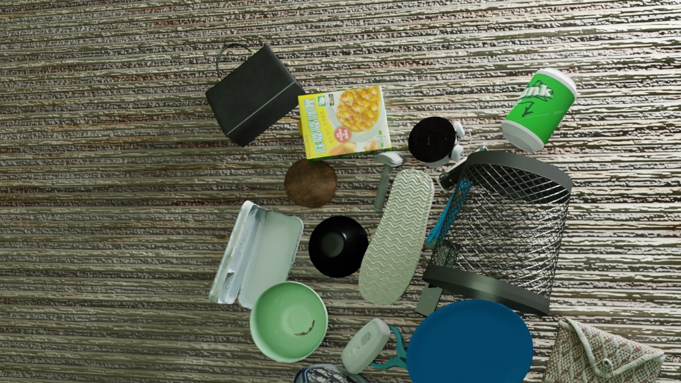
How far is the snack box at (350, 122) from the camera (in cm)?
117.6
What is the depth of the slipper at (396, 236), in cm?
113.4
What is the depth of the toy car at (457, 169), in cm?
113.1
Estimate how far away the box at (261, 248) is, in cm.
115.7
